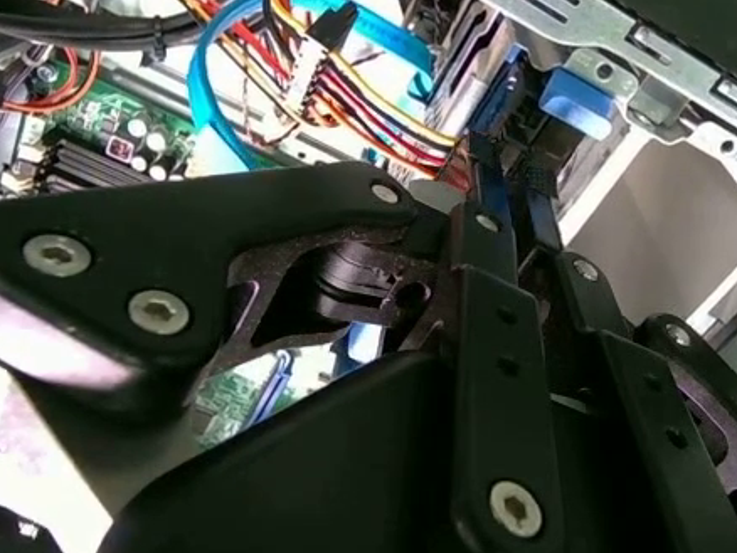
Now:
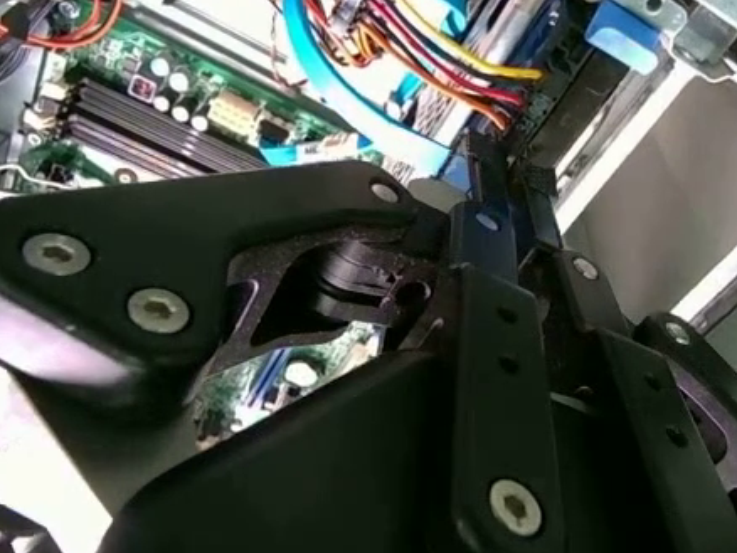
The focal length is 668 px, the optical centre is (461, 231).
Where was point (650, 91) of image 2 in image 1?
[608, 154]
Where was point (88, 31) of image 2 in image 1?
[66, 94]
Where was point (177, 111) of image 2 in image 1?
[155, 171]
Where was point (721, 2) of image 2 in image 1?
[667, 71]
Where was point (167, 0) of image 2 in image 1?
[144, 62]
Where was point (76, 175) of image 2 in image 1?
hidden
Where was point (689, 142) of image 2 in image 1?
[660, 193]
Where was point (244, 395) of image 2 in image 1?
hidden
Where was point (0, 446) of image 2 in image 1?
on the gripper
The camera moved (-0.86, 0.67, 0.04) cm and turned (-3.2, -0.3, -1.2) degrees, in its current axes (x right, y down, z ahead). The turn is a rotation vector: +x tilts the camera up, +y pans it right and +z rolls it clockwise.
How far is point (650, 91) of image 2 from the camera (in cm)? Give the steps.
In image 1: (608, 154)
Lens distortion: small
Without the rotation = (608, 154) rotated by (3.2, 0.3, 1.2) degrees = (615, 119)
Disparity in x = 615 - 650 = -35 px
Pixels from centre = 615 - 461 = 154 px
Depth = (focal length × move right - pixels from centre × move ahead) / disparity = (668 × (-0.86) - 154 × 0.04) / (-35) = (-574.48 - 6.16) / (-35) = -580.64 / (-35) = 16.6 cm
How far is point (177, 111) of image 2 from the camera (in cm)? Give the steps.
In image 1: (155, 171)
Lens distortion: small
Without the rotation = (155, 171) rotated by (3.2, 0.3, 1.2) degrees = (159, 127)
Disparity in x = 159 - 177 = -18 px
Pixels from centre = 159 - 461 = -302 px
Depth = (focal length × move right - pixels from centre × move ahead) / disparity = (668 × (-0.86) - (-302) × 0.04) / (-18) = (-574.48 - (-12.08)) / (-18) = -562.4 / (-18) = 31.2 cm
